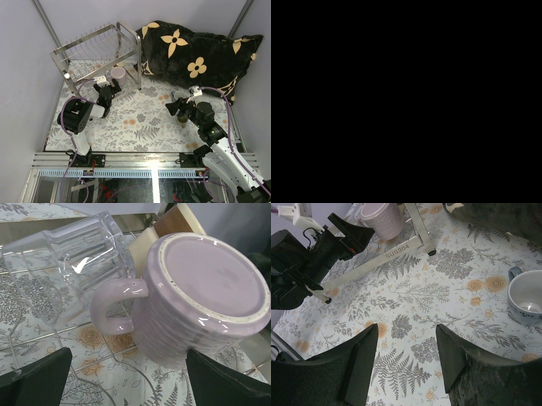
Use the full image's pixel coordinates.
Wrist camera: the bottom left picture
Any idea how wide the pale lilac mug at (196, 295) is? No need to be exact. Around 8 centimetres across.
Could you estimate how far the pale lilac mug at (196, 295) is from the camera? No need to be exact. 13 centimetres.
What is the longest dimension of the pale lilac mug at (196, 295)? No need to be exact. My estimate is 12 centimetres.
